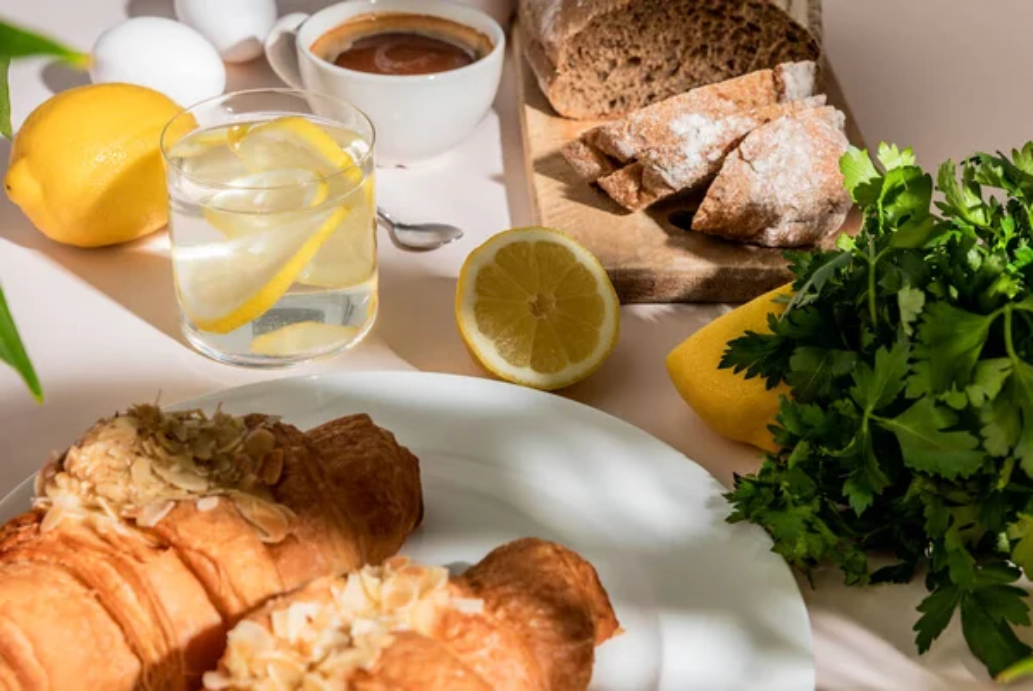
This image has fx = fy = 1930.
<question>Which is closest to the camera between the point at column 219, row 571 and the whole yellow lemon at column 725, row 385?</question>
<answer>The point at column 219, row 571</answer>
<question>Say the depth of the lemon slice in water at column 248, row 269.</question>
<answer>70.3 centimetres</answer>
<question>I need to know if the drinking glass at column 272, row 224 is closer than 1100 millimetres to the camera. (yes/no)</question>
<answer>Yes</answer>
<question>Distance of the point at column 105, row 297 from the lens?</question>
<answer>76.7 centimetres</answer>
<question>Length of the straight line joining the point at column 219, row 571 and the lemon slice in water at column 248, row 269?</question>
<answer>16.0 centimetres</answer>
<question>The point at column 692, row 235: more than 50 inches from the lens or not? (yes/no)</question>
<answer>No</answer>
